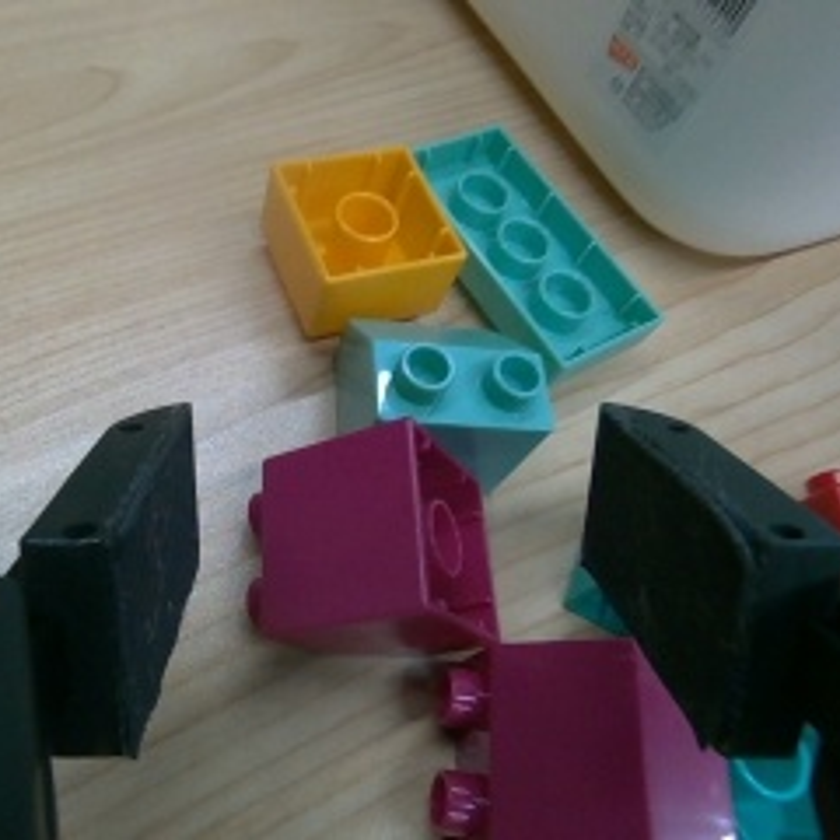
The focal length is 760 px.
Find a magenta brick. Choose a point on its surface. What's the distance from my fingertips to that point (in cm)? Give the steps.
Where the fingertips would meet: at (384, 471), depth ≈ 11.4 cm
Magenta brick: at (372, 586), depth ≈ 11.3 cm
Forward = object depth - fingertip depth = 11.3 - 11.4 = -0.1 cm
Right of the fingertips ≈ -0.2 cm
Down from the fingertips ≈ 1.7 cm
Distance = √(forward² + right² + down²) = √((-0.1)² + (-0.2)² + 1.7²) = 1.7 cm
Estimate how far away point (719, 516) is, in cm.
7.3
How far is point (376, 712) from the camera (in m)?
0.130
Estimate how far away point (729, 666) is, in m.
0.071
